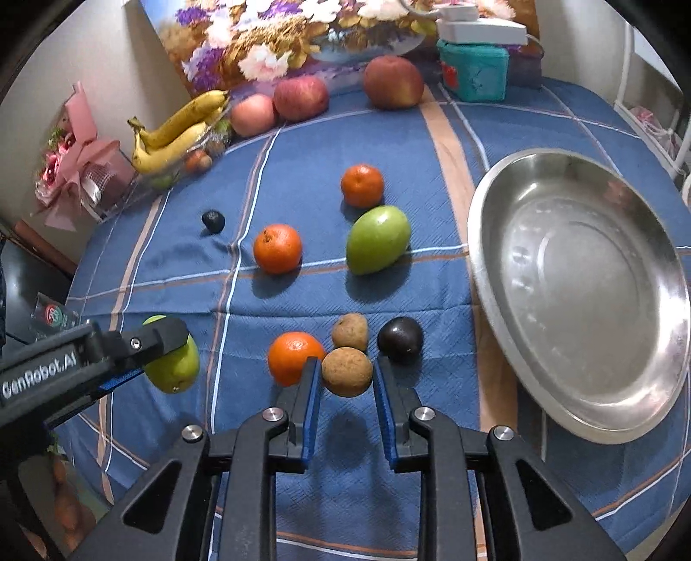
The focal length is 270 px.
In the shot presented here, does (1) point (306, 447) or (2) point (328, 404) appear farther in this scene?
(2) point (328, 404)

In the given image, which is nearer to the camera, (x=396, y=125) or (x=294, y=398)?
(x=294, y=398)

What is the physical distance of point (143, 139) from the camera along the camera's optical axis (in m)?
0.308

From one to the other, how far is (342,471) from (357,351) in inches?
3.30

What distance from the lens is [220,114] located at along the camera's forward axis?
30.3cm

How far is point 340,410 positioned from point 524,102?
0.430 m

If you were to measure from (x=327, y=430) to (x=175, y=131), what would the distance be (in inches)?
18.02

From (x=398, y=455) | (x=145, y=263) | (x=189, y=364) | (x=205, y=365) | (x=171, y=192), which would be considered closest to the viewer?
(x=398, y=455)

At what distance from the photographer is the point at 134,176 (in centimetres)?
47.4

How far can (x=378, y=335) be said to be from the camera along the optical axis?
6.15 inches

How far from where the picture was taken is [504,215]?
169 millimetres

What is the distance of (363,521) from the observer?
0.121 m

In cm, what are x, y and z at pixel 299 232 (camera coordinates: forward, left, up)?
(22.3, 3.9, 5.6)

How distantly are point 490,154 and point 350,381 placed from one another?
23.5 cm

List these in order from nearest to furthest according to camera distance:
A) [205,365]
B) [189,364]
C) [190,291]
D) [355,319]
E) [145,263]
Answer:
[189,364]
[355,319]
[205,365]
[190,291]
[145,263]

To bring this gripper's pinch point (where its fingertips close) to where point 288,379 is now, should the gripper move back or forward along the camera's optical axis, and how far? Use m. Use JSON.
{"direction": "forward", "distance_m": 0.023}

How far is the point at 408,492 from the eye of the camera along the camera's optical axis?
4.89 inches

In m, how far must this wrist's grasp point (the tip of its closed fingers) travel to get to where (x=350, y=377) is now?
0.010

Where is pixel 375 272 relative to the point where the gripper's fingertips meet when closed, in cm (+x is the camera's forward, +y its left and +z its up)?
(5.0, -2.0, 5.3)

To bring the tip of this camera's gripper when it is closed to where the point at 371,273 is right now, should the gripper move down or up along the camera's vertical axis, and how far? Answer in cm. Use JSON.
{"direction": "up", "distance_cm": 5.3}

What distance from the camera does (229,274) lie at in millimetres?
228

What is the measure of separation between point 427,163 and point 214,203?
0.245 metres

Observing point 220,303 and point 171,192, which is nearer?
point 220,303

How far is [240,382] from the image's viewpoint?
183mm

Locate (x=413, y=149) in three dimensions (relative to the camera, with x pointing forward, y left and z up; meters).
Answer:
(0.224, -0.068, 0.145)

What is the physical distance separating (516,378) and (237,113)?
0.442m

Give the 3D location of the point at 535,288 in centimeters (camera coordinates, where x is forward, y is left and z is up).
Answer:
(15.1, -13.5, 0.6)
